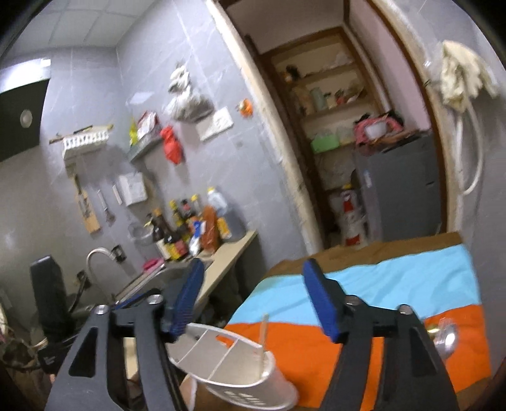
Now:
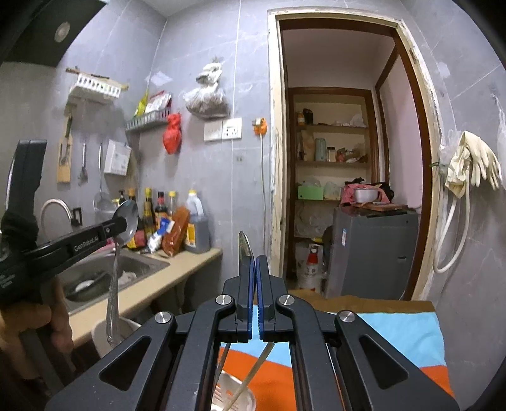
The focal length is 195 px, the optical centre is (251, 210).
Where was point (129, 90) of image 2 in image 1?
[116, 126]
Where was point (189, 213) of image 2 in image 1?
[215, 209]
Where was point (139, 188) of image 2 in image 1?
[164, 204]
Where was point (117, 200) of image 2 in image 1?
[148, 222]
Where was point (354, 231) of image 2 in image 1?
[375, 170]
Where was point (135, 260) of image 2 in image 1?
[183, 268]
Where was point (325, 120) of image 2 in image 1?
[311, 70]
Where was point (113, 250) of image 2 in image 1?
[161, 267]
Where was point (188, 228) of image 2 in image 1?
[219, 223]
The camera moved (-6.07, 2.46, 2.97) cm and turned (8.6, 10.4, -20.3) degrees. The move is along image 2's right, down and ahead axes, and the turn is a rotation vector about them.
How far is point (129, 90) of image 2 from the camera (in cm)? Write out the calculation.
Match in image 1: (116, 126)
Lens distortion: too large to triangulate
Estimated depth ≈ 76.2 cm
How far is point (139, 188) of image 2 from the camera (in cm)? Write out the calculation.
Match in image 1: (164, 204)
Lens distortion: too large to triangulate
Estimated depth ≈ 93.3 cm
